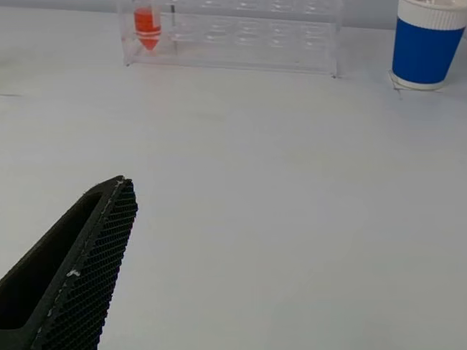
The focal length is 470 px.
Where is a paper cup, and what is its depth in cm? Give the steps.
Position in the image: (432, 23)
Endpoints: (428, 89), (437, 4)
Apparent span = sqrt((437 - 428)**2 + (89 - 4)**2) = 85 px
Actual span ~ 8.9 cm
Distance = focal length * actual span / apparent span = 470 * 8.9 / 85 = 49.2 cm
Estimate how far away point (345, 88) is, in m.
0.494
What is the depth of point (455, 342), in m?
0.253
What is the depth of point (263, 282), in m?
0.280
